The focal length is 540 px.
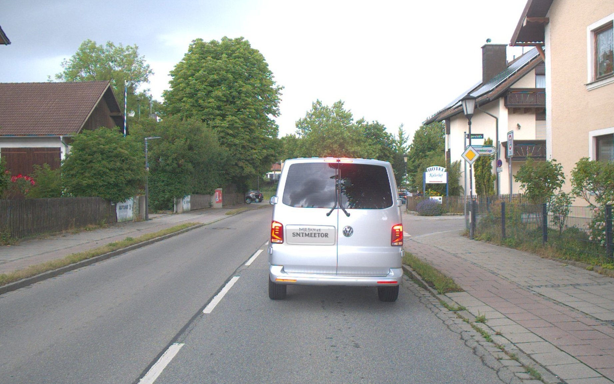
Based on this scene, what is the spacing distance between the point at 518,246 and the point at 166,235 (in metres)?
10.7

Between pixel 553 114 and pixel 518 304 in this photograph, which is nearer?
pixel 518 304

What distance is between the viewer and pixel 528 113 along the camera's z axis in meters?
35.1

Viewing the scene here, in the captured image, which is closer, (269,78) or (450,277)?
(450,277)

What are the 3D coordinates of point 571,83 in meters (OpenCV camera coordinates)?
(7.87, -3.08, 15.92)

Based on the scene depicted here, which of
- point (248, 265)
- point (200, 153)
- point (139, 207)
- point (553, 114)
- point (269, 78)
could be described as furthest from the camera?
point (269, 78)

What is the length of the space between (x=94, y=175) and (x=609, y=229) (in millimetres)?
17170

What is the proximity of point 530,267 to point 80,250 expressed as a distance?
10.1m

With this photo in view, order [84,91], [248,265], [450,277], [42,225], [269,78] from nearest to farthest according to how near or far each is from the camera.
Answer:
[450,277] < [248,265] < [42,225] < [84,91] < [269,78]

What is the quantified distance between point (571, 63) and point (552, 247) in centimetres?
703

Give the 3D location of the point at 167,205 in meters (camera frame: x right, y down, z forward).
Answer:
(-8.76, 0.80, 33.80)

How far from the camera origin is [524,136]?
3512cm

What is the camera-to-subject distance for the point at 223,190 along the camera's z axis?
149ft

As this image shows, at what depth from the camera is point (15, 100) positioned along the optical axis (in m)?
38.3

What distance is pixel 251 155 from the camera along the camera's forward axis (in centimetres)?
4552

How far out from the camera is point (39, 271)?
368 inches

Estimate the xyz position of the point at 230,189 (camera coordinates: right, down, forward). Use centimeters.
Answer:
(-710, -24, 4975)

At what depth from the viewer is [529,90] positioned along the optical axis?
3345 cm

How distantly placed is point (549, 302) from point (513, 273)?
86.1 inches

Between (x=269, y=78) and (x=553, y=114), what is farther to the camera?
(x=269, y=78)

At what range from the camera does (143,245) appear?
1490 centimetres

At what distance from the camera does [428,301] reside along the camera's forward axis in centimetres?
765

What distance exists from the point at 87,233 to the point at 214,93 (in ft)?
92.5
